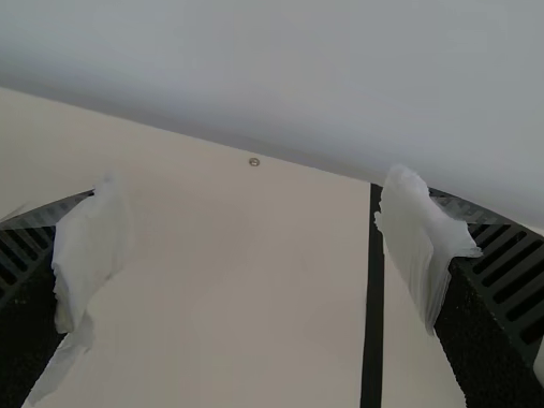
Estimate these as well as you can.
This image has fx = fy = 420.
how far between point column 52, row 328 and point column 534, row 97
(Unit: cm) Leave out the unit. 56.2
Say the depth of point column 243, row 314. (Unit: cm) Leave out the unit. 42.1
Quick one: depth of point column 534, row 97? (Unit: cm) Leave out the unit. 49.1
Can you tell if point column 517, row 93 is more than 70 cm away from the camera? Yes or no? no
Checking: how far is point column 381, row 404 from my camera right now? (Unit: cm) Leave out the unit. 38.6
How far back from the lens is point column 52, row 328? (Unit: cm) Leave out the unit. 8.5
